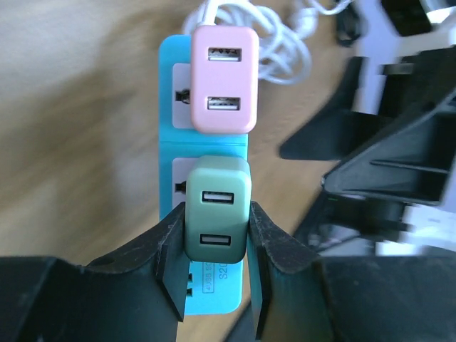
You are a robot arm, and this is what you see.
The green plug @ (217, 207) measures 2.7 centimetres across.
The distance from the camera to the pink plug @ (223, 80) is 11.7 centimetres.
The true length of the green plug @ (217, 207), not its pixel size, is 4.7 centimetres.
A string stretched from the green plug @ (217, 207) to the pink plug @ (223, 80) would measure 5.3 centimetres.
